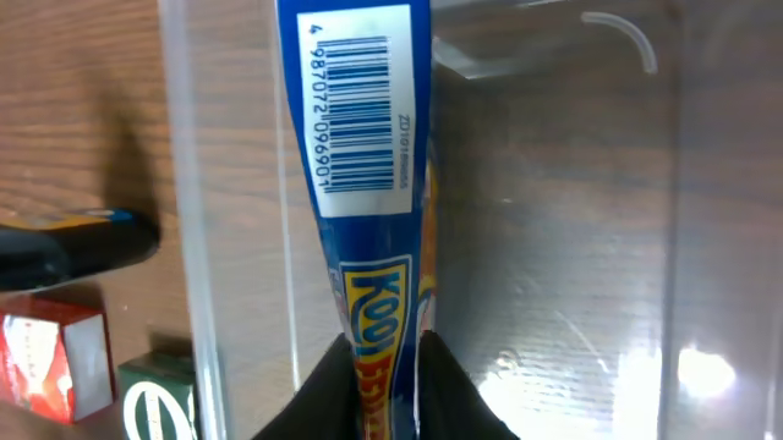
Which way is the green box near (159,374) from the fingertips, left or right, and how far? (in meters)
Should be 0.136 meters left.
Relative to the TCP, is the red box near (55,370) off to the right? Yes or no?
no
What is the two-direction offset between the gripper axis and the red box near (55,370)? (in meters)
Go 0.212 meters left and 0.121 meters down.
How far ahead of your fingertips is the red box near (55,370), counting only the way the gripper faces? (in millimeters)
The red box near (55,370): 114 millimeters.
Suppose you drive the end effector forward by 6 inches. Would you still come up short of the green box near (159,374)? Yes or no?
no
